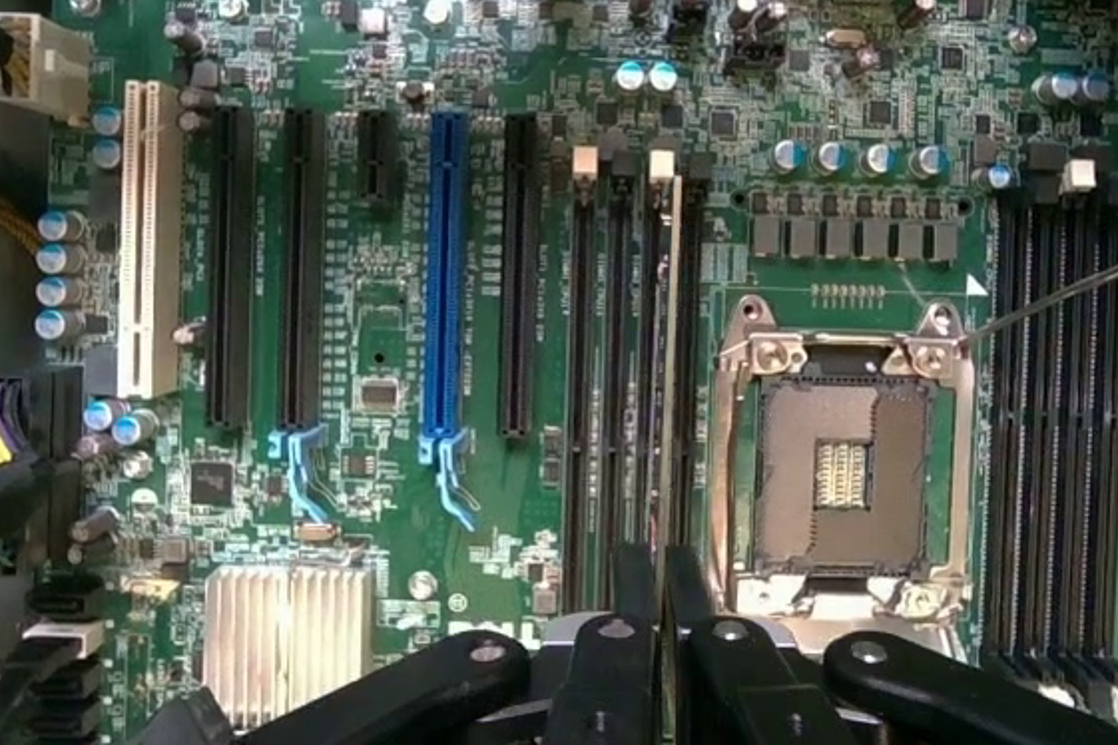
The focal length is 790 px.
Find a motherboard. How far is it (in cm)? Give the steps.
Pixel: (461, 285)
Opposite edges: (55, 358), (1066, 283)
Span in the image = √((1066 − 55)² + (358 − 283)²) = 1014 px
Actual span ≈ 29.4 cm
Depth = focal length × actual span ÷ span in the image = 790 × 29.4 ÷ 1014 = 22.9 cm
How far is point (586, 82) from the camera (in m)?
0.227
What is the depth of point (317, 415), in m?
0.225
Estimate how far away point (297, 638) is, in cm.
22.1
